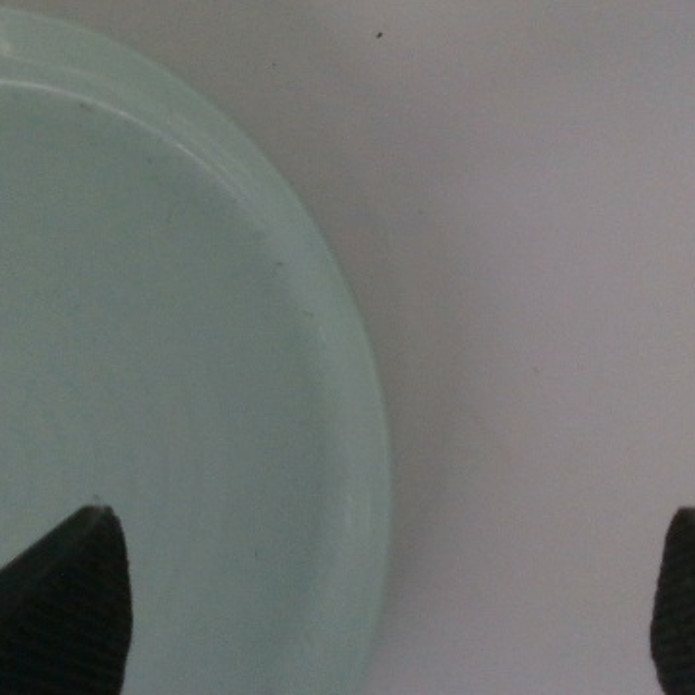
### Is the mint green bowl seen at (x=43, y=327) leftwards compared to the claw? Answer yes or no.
yes

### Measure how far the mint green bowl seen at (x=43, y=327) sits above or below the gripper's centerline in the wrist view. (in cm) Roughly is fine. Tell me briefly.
1 centimeter up relative to the gripper axis.

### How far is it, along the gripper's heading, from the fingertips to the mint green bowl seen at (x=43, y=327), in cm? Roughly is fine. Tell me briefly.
8 centimeters from the fingertips.

